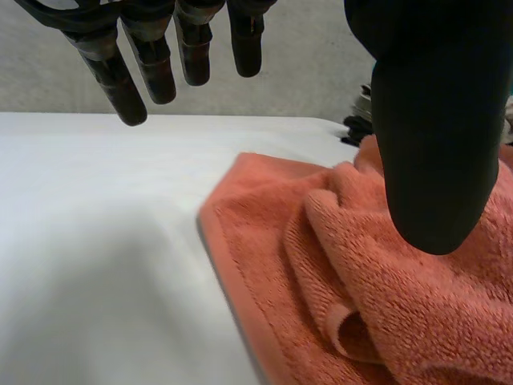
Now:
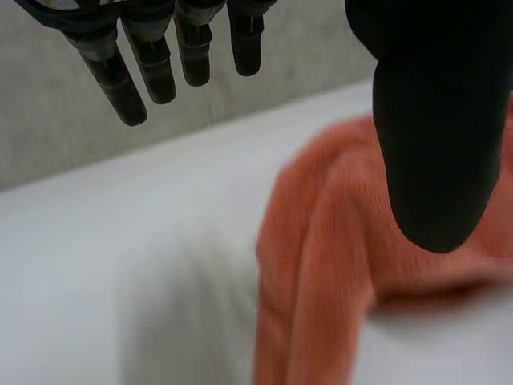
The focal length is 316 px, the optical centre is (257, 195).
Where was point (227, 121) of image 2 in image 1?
[94, 105]
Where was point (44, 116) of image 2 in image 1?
out of view
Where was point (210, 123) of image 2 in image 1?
[69, 100]
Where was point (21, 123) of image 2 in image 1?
out of view
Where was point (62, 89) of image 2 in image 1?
out of view
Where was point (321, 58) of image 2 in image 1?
[223, 71]
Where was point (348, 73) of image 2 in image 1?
[250, 96]
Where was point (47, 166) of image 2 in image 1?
out of view
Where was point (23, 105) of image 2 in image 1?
out of view
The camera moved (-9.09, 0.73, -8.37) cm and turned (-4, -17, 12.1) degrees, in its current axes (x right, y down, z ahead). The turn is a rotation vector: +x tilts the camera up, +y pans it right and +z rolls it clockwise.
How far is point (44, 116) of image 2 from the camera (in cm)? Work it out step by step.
In image 1: out of view, so can't triangulate
Estimated depth ≈ 59.5 cm
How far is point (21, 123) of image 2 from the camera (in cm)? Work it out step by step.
In image 1: out of view, so can't triangulate
Estimated depth ≈ 58.5 cm
